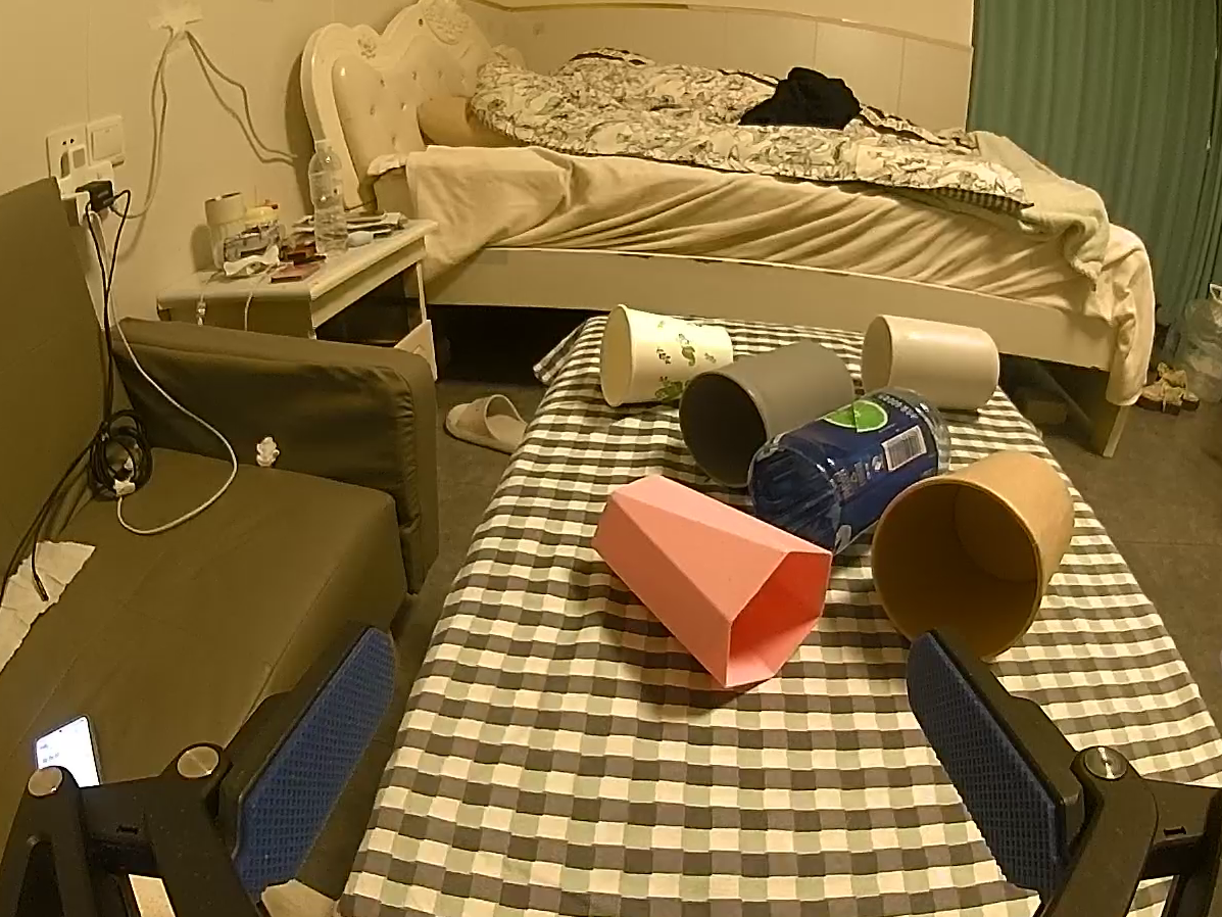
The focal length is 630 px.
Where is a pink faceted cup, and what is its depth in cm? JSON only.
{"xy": [724, 575], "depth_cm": 23.3}
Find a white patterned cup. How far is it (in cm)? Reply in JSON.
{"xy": [663, 355], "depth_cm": 42.0}
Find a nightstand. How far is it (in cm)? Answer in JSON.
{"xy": [305, 274], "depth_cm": 90.0}
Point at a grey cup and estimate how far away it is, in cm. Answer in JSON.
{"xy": [760, 406], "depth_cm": 33.7}
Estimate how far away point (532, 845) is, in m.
0.19
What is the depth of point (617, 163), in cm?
128.7
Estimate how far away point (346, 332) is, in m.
1.09
